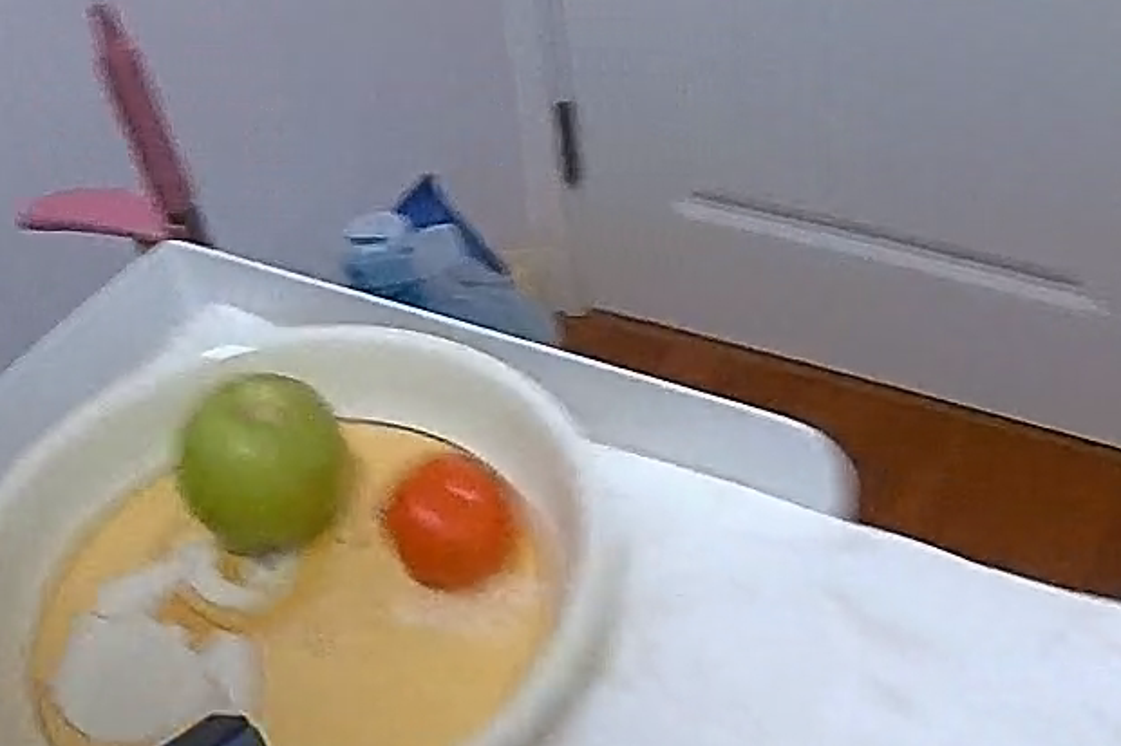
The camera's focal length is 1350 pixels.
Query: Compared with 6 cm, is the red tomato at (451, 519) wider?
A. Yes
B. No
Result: B.
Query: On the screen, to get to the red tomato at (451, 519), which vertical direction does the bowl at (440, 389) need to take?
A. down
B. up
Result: A.
